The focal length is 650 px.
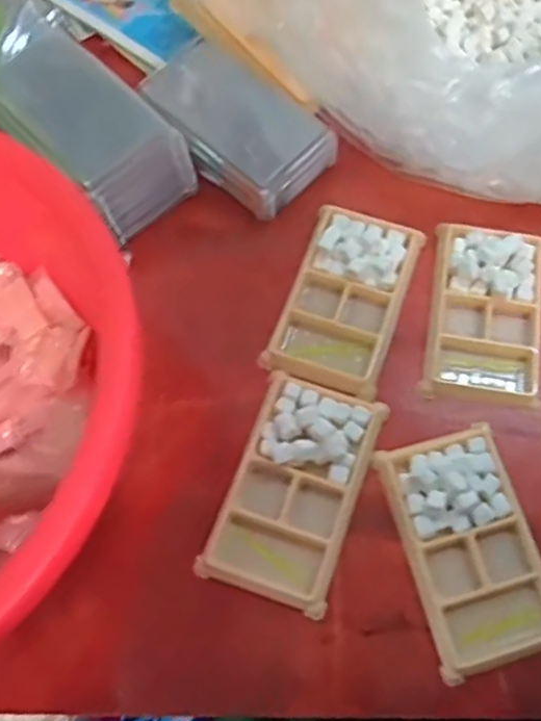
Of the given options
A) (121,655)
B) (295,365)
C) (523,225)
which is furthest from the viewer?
(523,225)

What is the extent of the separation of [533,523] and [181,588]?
22.0 cm

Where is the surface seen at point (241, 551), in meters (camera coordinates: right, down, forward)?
(-0.017, 0.115, 0.392)

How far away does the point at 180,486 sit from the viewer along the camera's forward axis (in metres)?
0.412

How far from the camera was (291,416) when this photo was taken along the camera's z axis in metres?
0.416

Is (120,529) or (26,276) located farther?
(26,276)

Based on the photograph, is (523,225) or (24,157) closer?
(24,157)

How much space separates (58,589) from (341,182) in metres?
0.345

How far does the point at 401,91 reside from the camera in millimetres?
457

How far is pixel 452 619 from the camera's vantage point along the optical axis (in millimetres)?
370

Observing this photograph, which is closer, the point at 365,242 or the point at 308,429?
the point at 308,429

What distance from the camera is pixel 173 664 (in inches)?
14.72

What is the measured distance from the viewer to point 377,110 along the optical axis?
451 millimetres

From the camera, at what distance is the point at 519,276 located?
452 mm

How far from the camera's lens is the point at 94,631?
380 mm

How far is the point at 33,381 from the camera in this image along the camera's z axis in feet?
1.375

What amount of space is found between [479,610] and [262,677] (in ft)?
0.430

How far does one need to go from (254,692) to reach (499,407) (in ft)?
0.762

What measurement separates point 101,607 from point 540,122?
439 millimetres

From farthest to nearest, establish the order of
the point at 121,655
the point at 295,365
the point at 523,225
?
the point at 523,225 → the point at 295,365 → the point at 121,655

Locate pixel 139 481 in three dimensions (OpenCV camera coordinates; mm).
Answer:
(-80, 75, 407)

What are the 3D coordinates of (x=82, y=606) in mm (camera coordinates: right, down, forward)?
(-108, 143, 384)

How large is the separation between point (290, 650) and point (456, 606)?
0.100 metres
